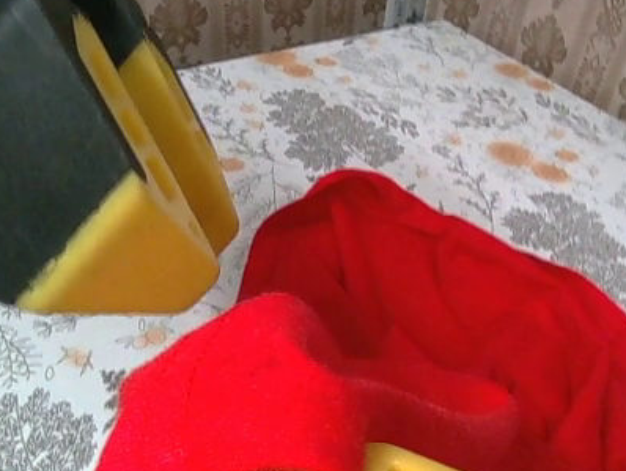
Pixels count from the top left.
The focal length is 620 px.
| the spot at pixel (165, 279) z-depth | 13.0 centimeters |
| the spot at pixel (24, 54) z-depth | 10.7 centimeters |
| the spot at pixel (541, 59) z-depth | 70.0 centimeters |
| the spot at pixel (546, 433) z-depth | 29.3 centimeters |
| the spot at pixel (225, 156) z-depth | 52.7 centimeters |
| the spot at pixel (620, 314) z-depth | 38.2 centimeters |
